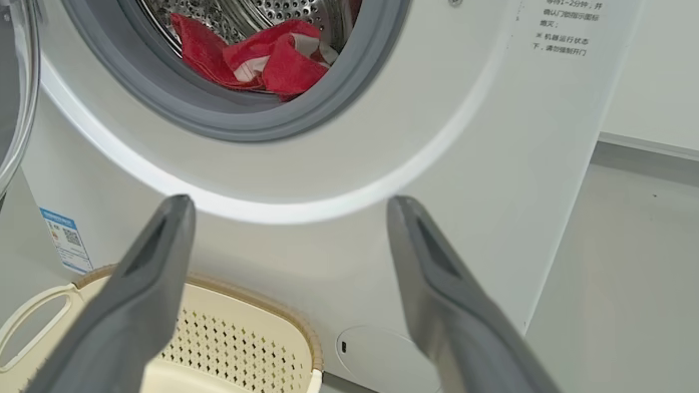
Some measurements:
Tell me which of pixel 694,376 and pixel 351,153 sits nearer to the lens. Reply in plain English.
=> Pixel 351,153 is closer to the camera.
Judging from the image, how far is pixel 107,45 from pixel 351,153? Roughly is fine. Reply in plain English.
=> It's about 24 cm.
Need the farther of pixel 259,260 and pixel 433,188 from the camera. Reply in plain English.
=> Pixel 259,260 lies farther out.
